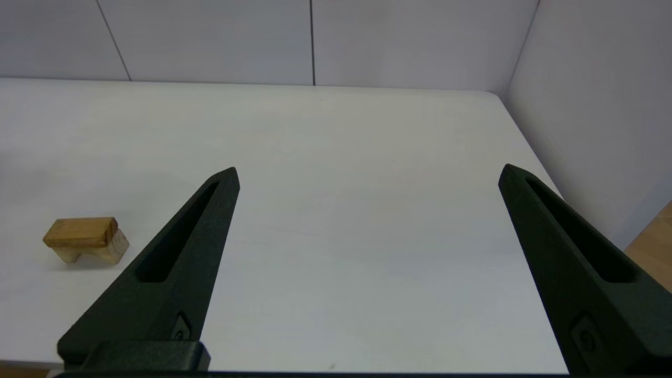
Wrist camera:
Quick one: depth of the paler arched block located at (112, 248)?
about 14.2 inches
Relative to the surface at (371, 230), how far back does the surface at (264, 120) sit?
about 8.0 inches
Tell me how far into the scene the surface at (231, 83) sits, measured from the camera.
about 28.5 inches
